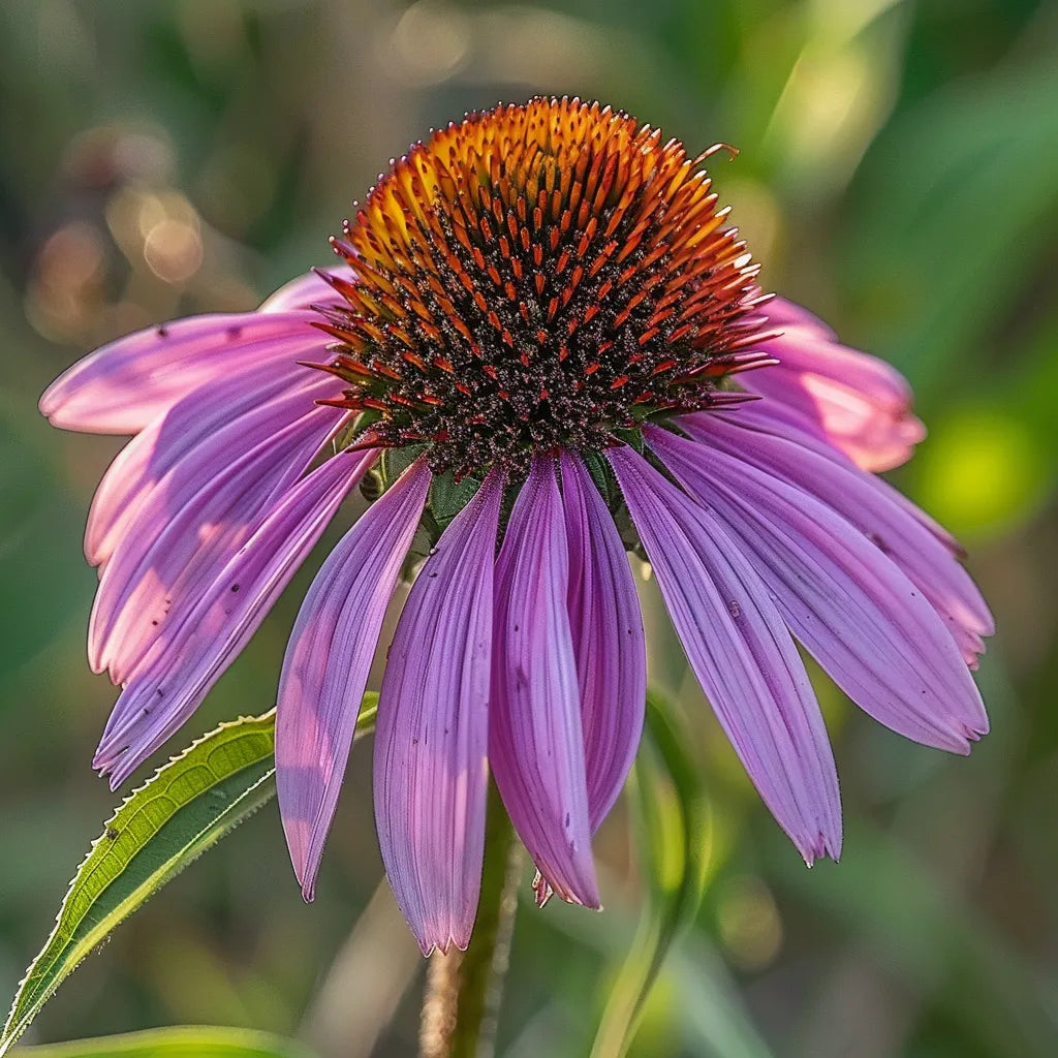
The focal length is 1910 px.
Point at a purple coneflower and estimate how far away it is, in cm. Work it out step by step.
Pixel: (549, 455)
Endpoints: (98, 493), (950, 537)
Apparent span = √((950 - 98)² + (537 - 493)²) = 853 px
Real span ≈ 7.3 cm
Distance from the camera = focal length × real span / apparent span = 1910 × 7.3 / 853 = 16.3 cm
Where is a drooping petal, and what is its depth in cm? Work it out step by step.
Pixel: (438, 730)
Endpoints: (422, 945), (493, 472)
Apparent span = √((493 - 422)² + (945 - 472)²) = 478 px
Real span ≈ 3.7 cm
Distance from the camera = focal length × real span / apparent span = 1910 × 3.7 / 478 = 14.8 cm
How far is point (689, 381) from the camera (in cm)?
17.2
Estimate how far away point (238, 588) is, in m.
0.160
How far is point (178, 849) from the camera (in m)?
0.145
